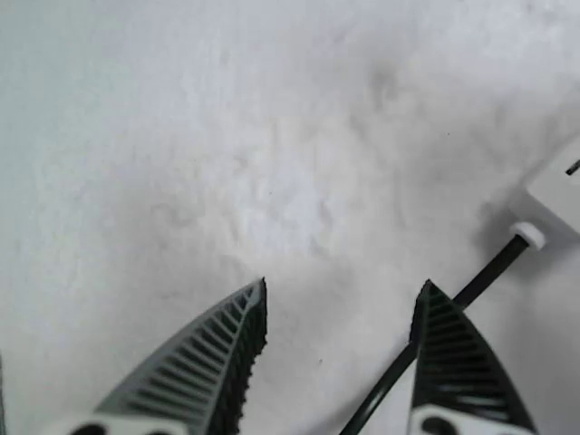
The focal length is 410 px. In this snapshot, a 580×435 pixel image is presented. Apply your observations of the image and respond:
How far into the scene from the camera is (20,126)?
0.833ft

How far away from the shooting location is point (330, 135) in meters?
0.187

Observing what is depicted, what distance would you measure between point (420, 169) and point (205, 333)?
0.113 m

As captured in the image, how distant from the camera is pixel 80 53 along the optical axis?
0.827 feet

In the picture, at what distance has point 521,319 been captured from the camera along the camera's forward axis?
14.6 centimetres

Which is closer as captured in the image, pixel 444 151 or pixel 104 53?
pixel 444 151

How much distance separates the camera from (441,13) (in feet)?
0.601

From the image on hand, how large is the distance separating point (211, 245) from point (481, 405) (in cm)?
13.8

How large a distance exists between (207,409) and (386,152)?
130 millimetres

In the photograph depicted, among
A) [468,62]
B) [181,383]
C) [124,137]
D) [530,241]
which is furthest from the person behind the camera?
[124,137]

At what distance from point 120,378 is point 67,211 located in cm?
9.6

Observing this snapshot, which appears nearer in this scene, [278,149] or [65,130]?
[278,149]

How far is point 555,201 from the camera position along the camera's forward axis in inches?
5.94

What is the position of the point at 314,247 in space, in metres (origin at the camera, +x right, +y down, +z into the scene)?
(0.010, 0.012, 0.177)

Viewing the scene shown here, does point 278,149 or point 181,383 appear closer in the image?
point 181,383

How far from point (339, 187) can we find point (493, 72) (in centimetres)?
7.8

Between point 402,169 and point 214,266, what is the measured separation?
0.311ft

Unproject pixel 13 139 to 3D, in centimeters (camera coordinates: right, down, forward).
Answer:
(-17.2, -4.9, 25.3)

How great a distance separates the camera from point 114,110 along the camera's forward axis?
0.763 ft

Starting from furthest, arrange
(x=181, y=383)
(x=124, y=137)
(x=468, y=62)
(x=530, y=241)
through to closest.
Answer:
(x=124, y=137)
(x=468, y=62)
(x=530, y=241)
(x=181, y=383)

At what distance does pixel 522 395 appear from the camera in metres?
0.140

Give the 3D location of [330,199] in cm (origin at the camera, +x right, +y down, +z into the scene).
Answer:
(1.7, -0.8, 17.9)

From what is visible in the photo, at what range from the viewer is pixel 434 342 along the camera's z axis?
9.7 cm
